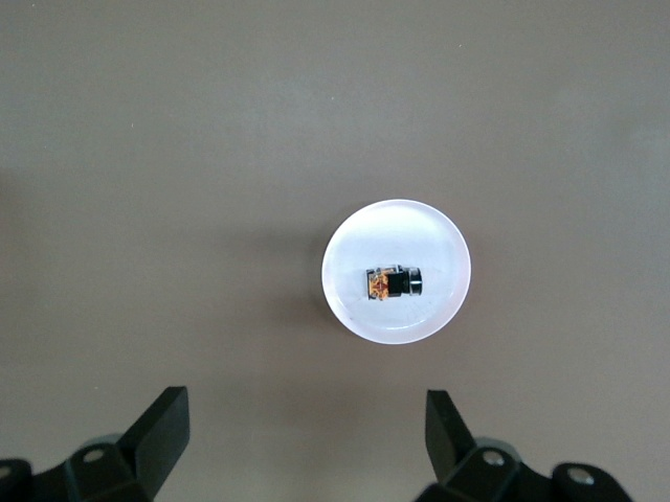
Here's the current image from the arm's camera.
the spot at pixel x=76, y=132 distance from lens: 48 cm
the plate @ x=397, y=225 observed depth: 51 cm
the orange switch @ x=393, y=282 to the plate @ x=397, y=225 straight line: 7 cm
the spot at pixel x=401, y=442 depth value: 57 cm
